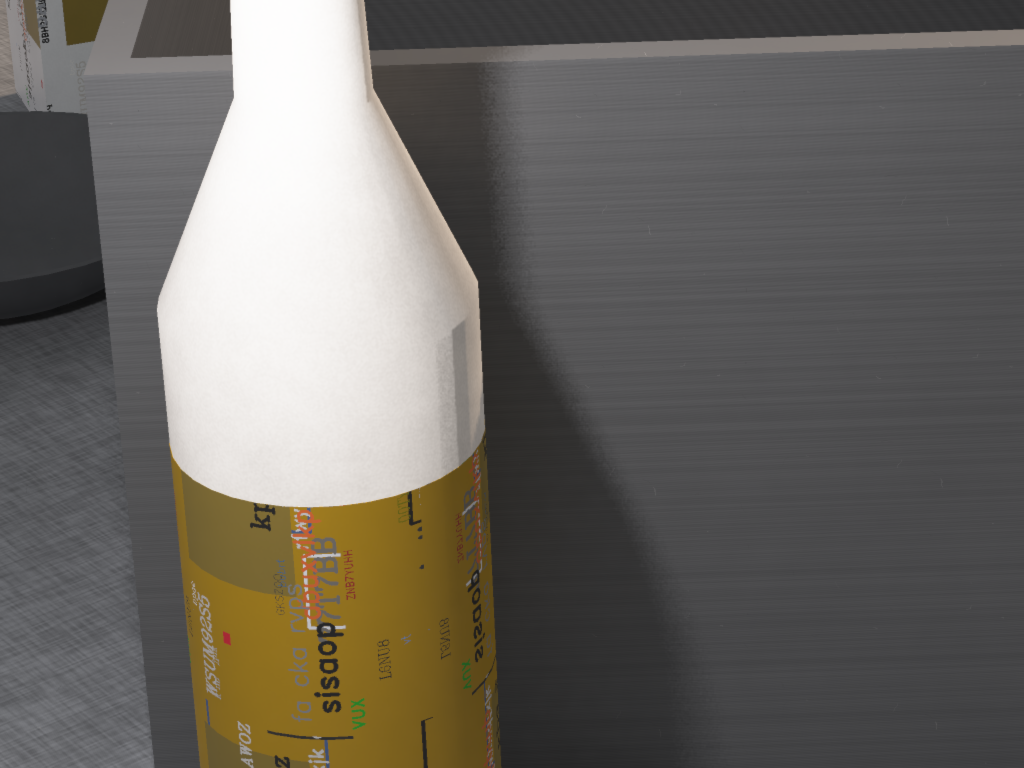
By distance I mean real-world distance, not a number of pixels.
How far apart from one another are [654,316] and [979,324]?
0.274 ft

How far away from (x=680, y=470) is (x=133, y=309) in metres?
0.149

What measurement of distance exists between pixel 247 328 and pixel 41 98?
0.629 metres

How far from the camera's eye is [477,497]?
801mm

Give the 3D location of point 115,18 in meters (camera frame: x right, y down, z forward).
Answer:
(-0.103, -0.095, 0.866)

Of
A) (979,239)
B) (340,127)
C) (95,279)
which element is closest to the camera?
(340,127)

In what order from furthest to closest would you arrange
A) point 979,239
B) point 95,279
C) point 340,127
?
point 95,279, point 979,239, point 340,127

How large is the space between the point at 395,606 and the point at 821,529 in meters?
0.148

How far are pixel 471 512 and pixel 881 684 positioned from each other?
0.164 m

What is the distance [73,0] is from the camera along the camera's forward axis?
4.407ft

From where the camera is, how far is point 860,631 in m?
0.902

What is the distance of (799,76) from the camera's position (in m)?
0.830

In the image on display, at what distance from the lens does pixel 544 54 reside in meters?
0.832

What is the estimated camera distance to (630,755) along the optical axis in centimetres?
92.0

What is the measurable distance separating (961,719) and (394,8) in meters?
0.429

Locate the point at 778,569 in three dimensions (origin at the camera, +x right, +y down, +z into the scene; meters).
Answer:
(0.071, 0.049, 0.893)

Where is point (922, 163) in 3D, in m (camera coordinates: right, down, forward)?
(0.103, -0.055, 0.840)

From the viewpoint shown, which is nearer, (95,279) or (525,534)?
(525,534)

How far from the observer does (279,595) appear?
2.579 feet

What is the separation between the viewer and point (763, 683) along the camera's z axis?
90.9 centimetres

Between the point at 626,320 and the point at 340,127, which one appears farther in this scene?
the point at 626,320

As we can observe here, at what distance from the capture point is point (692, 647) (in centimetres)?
90.5
